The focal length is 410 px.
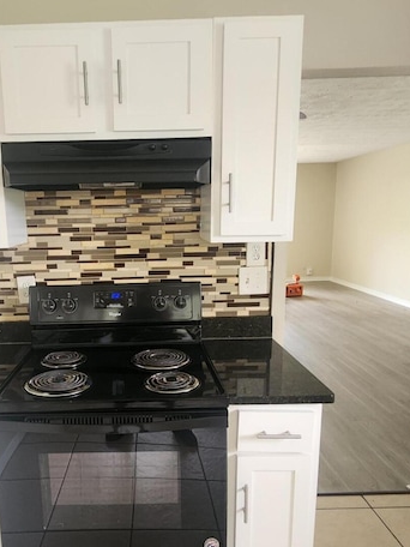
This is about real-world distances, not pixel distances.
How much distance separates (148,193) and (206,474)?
3.91 ft

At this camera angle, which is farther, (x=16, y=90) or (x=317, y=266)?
(x=317, y=266)

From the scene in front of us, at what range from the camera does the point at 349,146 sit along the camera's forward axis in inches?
282

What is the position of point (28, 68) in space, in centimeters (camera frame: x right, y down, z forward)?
(-66, -76, 146)

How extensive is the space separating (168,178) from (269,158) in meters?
0.39

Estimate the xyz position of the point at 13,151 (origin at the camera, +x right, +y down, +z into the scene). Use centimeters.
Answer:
(-72, -46, 146)

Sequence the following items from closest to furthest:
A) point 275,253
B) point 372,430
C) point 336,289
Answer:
1. point 275,253
2. point 372,430
3. point 336,289

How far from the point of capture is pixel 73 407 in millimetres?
1255

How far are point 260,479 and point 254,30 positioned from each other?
160 cm

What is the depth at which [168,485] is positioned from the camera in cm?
134

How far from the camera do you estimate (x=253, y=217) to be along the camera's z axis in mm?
1673

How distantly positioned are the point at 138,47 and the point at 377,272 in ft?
23.3

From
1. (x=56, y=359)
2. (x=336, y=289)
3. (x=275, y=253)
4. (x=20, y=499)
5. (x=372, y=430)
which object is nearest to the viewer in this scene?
(x=20, y=499)

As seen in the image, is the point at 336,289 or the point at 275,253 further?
the point at 336,289

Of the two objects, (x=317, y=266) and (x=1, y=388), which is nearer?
(x=1, y=388)

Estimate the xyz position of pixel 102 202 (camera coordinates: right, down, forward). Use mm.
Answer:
(-486, -328, 1861)

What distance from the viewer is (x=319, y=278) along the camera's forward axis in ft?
31.2

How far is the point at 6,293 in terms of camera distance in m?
1.84

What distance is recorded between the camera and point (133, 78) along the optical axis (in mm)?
1522

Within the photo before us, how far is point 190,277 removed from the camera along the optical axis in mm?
1965

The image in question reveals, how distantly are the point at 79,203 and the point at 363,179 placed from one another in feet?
24.0

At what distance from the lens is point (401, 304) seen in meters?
7.14

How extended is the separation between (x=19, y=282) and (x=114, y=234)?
20.1 inches
